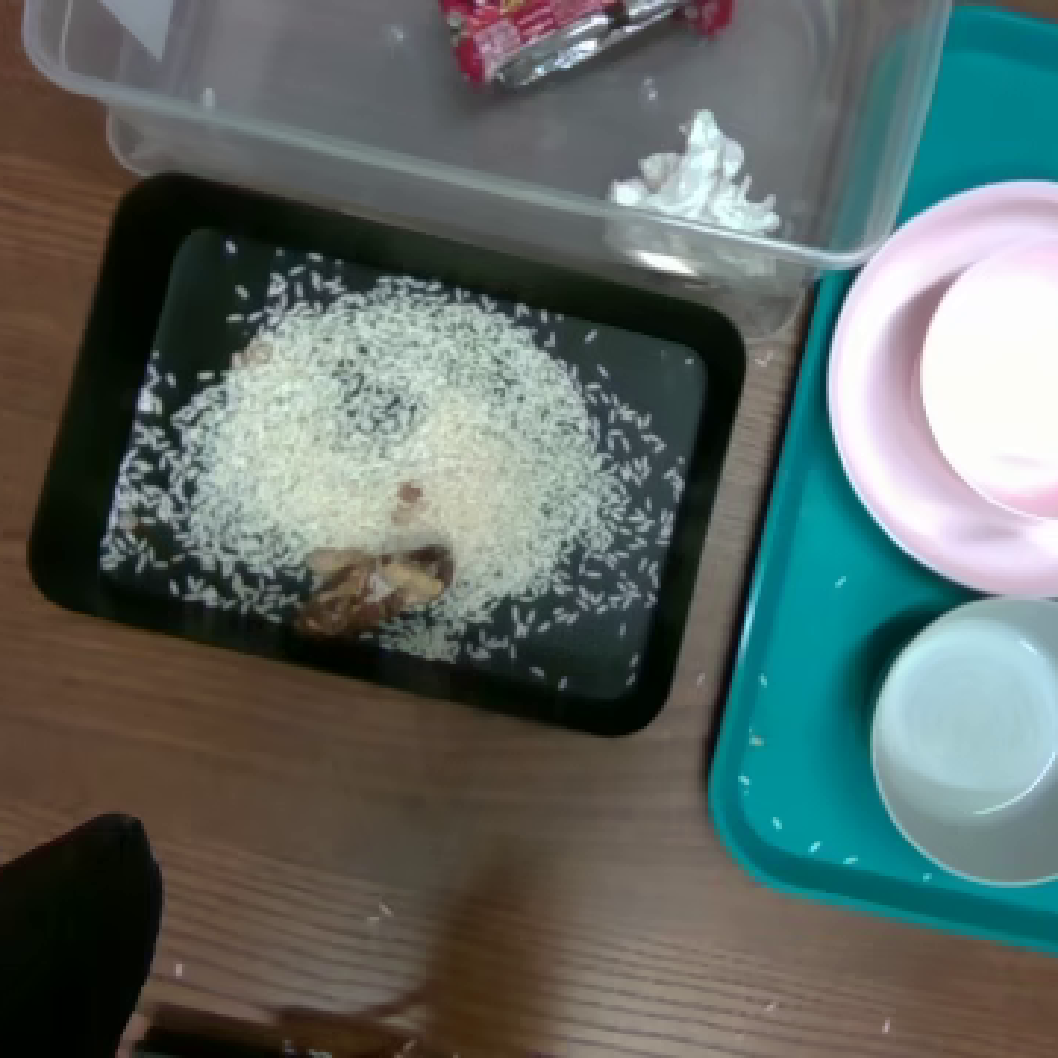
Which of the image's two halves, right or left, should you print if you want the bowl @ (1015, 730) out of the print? left
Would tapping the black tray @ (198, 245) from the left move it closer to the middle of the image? yes
